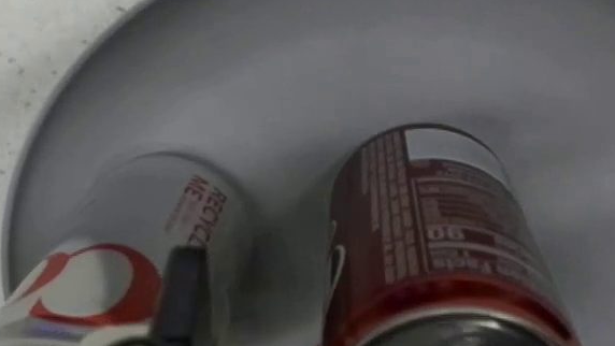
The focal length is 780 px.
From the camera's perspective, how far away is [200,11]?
0.231m

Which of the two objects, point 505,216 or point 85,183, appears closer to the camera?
point 505,216

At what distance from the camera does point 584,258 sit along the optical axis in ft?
0.864

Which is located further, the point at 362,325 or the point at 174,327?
the point at 362,325

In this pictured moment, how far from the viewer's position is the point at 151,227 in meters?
0.211

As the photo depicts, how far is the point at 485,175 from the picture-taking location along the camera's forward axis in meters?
0.219

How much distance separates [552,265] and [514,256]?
97 millimetres

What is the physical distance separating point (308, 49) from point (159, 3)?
0.046m

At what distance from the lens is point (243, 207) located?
264mm

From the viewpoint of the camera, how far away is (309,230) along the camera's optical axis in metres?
0.267

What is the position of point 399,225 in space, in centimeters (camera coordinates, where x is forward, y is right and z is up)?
(18.8, 2.2, -1.2)

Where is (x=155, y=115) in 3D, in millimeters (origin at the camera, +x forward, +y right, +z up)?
(249, -49, 18)

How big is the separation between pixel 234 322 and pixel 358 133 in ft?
0.286

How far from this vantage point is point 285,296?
279 mm

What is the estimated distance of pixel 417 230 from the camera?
0.182m

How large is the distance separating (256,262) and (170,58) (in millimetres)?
79

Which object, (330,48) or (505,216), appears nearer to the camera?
(505,216)

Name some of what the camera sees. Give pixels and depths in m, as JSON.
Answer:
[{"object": "grey plate", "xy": [416, 22], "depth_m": 0.232}, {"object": "silver Coke can", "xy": [93, 282], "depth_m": 0.185}]
